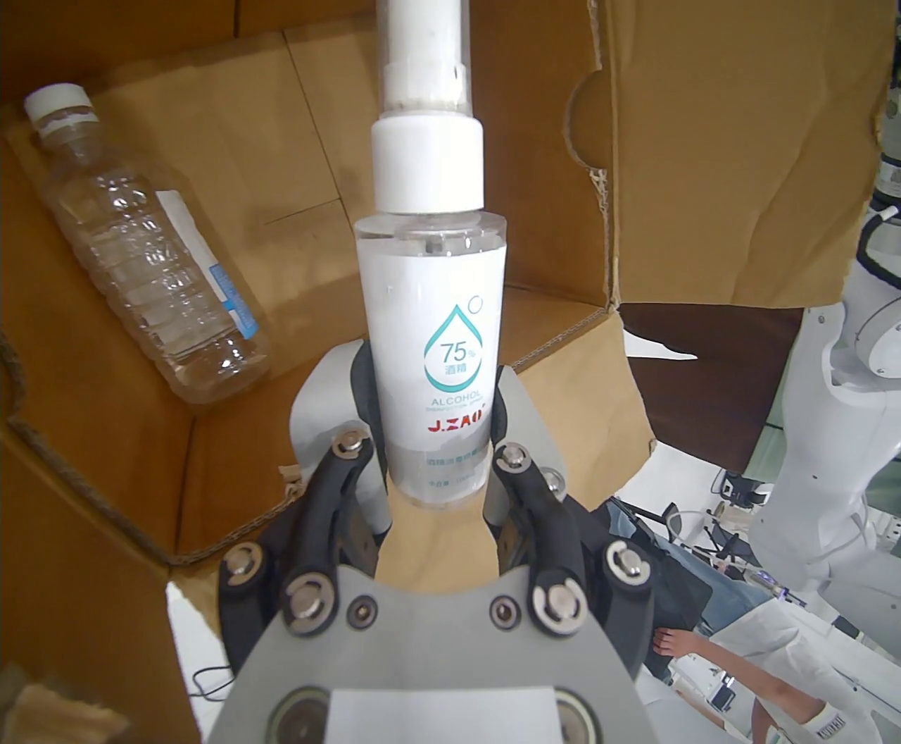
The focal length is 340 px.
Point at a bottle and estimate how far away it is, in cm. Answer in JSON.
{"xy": [430, 254], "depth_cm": 8.1}
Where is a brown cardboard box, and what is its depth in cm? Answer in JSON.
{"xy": [718, 132], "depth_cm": 13.9}
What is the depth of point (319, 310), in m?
0.286
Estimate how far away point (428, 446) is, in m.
0.110
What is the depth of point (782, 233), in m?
0.144
